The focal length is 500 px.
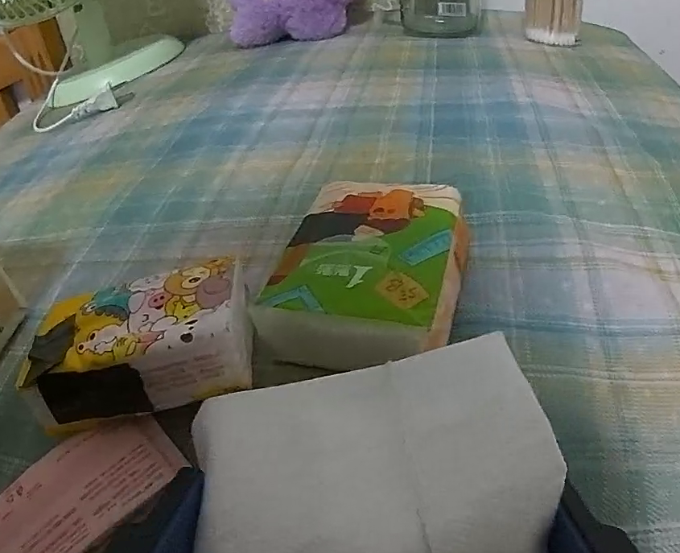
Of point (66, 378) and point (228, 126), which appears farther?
point (228, 126)

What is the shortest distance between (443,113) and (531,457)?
0.24m

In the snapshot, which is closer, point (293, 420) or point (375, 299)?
point (293, 420)

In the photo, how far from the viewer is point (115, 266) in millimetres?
210

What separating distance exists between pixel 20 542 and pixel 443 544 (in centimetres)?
11.7

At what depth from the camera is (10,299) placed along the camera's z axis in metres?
0.18

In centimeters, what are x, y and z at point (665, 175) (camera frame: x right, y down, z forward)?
(16.7, -5.9, 21.5)

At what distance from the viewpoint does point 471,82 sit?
0.32 m

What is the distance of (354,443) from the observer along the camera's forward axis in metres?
0.10

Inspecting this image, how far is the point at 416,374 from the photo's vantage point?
11.1 centimetres

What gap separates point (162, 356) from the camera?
0.12 m

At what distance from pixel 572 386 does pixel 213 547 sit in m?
0.11

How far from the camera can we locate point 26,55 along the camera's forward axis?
0.56 meters

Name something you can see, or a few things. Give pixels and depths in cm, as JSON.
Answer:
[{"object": "green tissue pack", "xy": [368, 286], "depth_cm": 13.8}, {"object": "cartoon tissue pack", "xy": [143, 342], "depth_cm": 12.6}, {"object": "plaid desk", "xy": [537, 157], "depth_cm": 23.3}]

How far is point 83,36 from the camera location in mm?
469

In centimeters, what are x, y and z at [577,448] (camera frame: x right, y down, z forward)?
(6.4, 4.5, 11.7)

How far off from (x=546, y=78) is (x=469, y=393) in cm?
30.5

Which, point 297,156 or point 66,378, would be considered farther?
point 297,156
